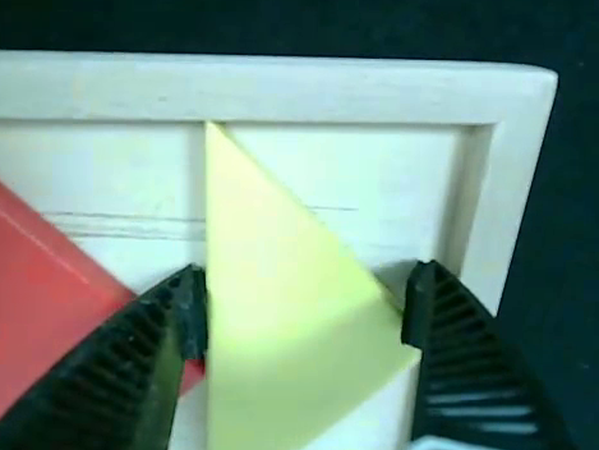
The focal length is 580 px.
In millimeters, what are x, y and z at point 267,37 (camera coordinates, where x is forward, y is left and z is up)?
(106, 6, 34)

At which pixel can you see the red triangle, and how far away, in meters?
(3, 280), 0.111 meters

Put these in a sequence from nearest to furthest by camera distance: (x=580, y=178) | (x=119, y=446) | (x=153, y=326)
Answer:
(x=119, y=446), (x=153, y=326), (x=580, y=178)

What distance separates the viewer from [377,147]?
0.385 ft

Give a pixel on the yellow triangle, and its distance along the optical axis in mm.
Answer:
[276, 357], 134 mm

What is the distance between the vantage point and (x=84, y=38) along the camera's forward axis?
0.330 feet

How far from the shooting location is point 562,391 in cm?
15.3

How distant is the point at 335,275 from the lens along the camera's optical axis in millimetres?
128

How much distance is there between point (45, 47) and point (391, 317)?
3.62 inches

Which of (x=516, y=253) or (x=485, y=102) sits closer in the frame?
(x=485, y=102)

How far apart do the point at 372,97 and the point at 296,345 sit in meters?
0.059

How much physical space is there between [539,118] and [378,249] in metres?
0.041

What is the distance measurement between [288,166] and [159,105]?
0.029 metres

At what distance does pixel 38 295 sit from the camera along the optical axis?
0.114 m

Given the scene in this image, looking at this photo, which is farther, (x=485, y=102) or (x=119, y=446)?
(x=485, y=102)

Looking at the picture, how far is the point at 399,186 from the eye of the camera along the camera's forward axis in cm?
12.2

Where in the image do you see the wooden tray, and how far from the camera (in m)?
(207, 68), 0.101 m

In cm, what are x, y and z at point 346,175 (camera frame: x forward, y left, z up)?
(11.9, -1.0, 1.0)

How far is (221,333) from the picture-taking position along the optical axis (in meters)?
0.126

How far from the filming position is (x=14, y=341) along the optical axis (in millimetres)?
117
